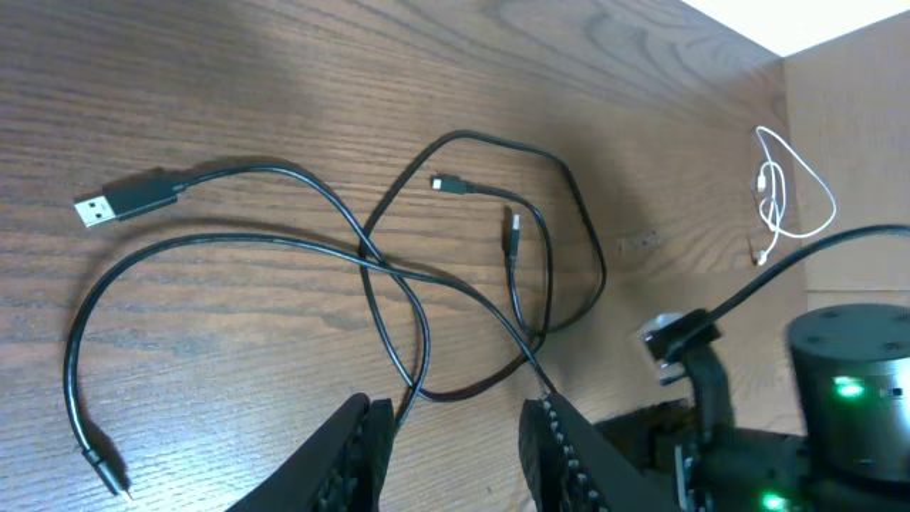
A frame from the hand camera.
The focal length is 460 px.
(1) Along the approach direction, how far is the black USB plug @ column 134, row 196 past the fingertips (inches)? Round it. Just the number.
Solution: 6
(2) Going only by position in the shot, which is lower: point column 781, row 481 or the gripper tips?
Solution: point column 781, row 481
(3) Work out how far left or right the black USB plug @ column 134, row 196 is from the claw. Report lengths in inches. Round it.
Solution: 6 to the left
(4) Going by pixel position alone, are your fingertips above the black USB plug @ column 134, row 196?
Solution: no
